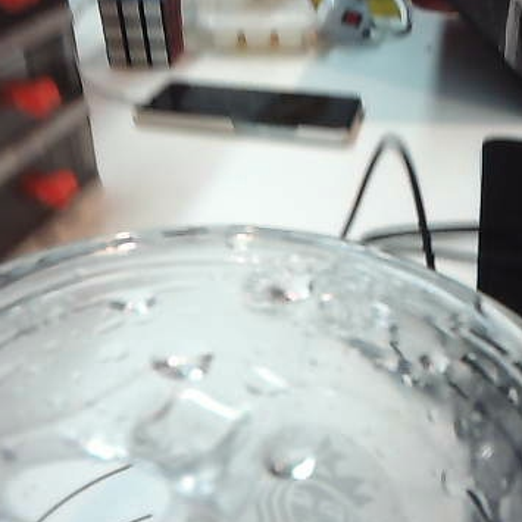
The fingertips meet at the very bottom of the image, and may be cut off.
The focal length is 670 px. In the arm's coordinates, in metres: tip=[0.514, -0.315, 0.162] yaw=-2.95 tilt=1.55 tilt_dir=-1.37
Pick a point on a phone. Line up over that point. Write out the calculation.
Phone: at (208, 106)
Where the gripper would land: below the image
Error right in the image ≈ -0.075 m
Error up in the image ≈ 0.419 m
Image right, in the arm's axes = (cos(yaw), sin(yaw)) = (cos(-2.95), sin(-2.95)) = (-0.982, -0.190)
Image up, in the arm's axes = (-sin(yaw), cos(yaw)) = (0.190, -0.982)
Move = error right × image right + error up × image up = -0.075 × (-0.982, -0.190) + 0.419 × (0.190, -0.982) = (0.153, -0.397) m
Target = tip + move = (0.514, -0.315) + (0.153, -0.397) = (0.667, -0.712) m
Distance to move = √(0.153² + (-0.397)²) = 0.425 m
Lined up already (within 0.02 m)? 0.425 ≥ 0.02, so no
